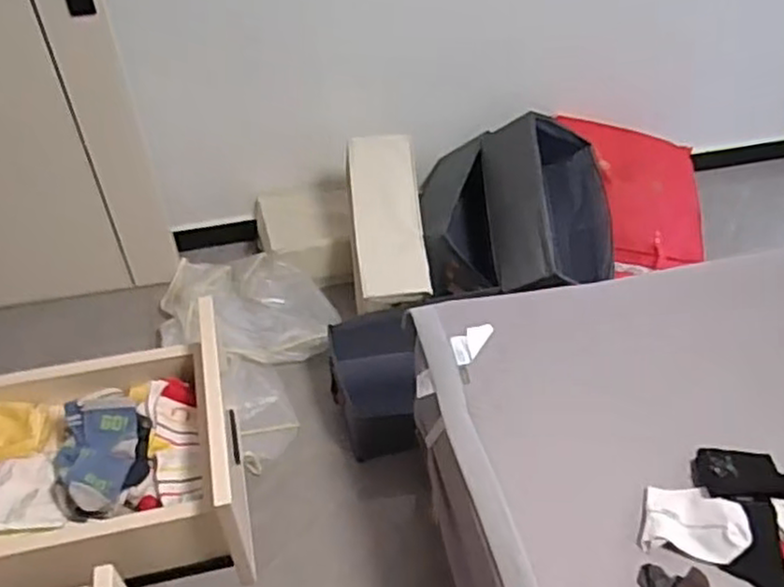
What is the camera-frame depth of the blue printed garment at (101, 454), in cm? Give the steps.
Edge pixels: (107, 396), (84, 512)
True size across the line of sight ~ 14.6 cm
Size in the image = sqrt((107 - 84)**2 + (512 - 396)**2) = 118 px
Focal length ~ 710 px
Distance = focal length * true size / size in the image = 710 * 14.6 / 118 = 87.8 cm
